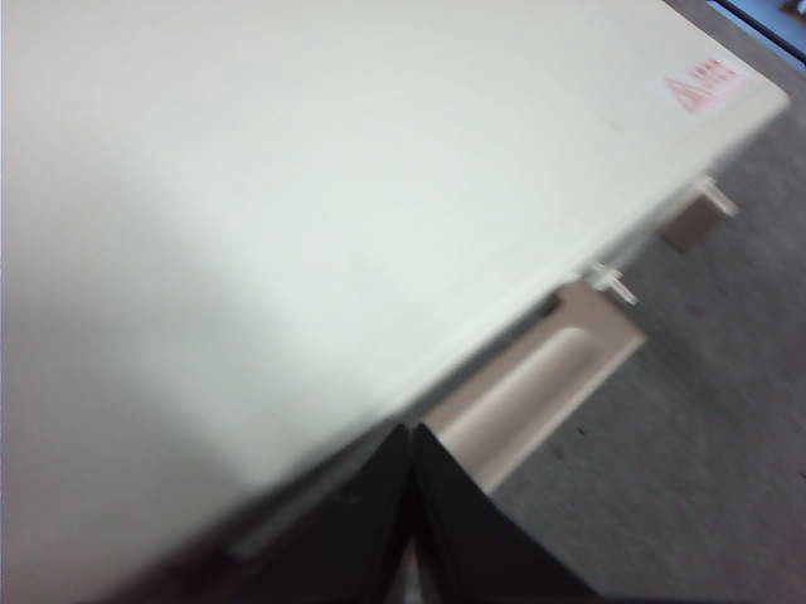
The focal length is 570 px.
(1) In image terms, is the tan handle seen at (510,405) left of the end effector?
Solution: No
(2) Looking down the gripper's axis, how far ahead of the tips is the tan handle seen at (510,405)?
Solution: Roughly 0.7 in
